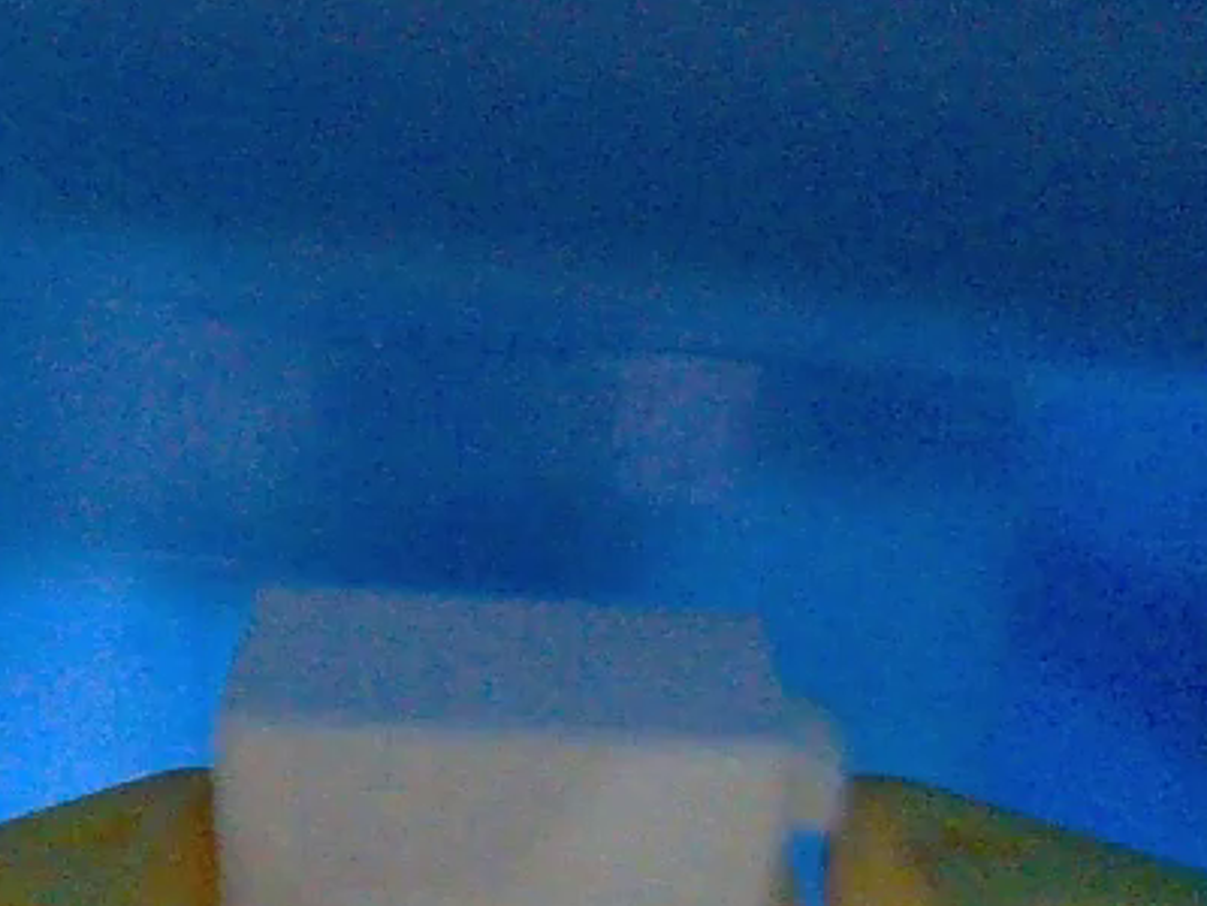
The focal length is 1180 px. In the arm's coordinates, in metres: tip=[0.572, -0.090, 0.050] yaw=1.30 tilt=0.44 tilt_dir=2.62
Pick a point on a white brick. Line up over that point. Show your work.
White brick: pixel (502, 847)
Where the gripper would land: (531, 838)
Error right in the picture ≈ -0.004 m
Error up in the picture ≈ 0.006 m
Picture right, in the arm's axes = (cos(yaw), sin(yaw)) = (cos(1.30), sin(1.30)) = (0.267, 0.964)
Picture up, in the arm's axes = (-sin(yaw), cos(yaw)) = (-0.964, 0.267)
Move = error right × picture right + error up × picture up = -0.004 × (0.267, 0.964) + 0.006 × (-0.964, 0.267) = (-0.007, -0.002) m
Target = tip + move = (0.572, -0.090) + (-0.007, -0.002) = (0.565, -0.092) m
Length of the move = √((-0.007)² + (-0.002)²) = 0.007 m
Lined up before the move (within 0.02 m)? 0.007 < 0.02, so yes
